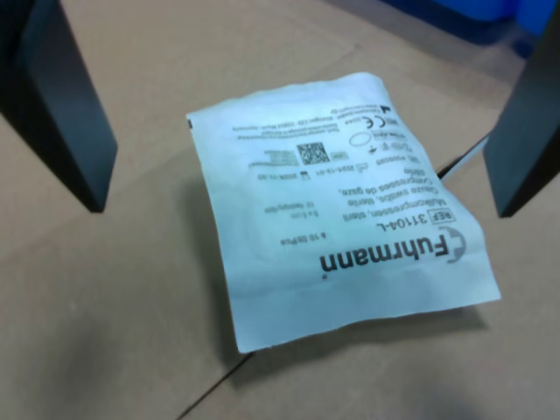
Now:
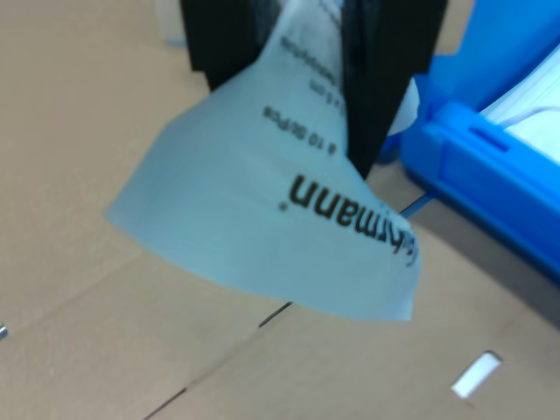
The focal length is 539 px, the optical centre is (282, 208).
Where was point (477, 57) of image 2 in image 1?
out of view
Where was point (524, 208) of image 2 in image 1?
out of view
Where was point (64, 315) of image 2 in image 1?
[82, 229]
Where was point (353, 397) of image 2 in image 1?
[545, 316]
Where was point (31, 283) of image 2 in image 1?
[26, 191]
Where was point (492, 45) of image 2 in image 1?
out of view
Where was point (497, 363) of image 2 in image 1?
out of view
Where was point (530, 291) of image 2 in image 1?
out of view
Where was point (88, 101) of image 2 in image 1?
out of view
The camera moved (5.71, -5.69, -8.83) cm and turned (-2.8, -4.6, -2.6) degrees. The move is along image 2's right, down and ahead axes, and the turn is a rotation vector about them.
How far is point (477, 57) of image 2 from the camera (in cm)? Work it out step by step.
Same point in image 1: out of view, so can't triangulate
Depth by eye ≈ 26.5 cm
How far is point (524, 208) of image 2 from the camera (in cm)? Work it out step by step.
Same point in image 1: out of view, so can't triangulate
Depth by eye ≈ 25.3 cm
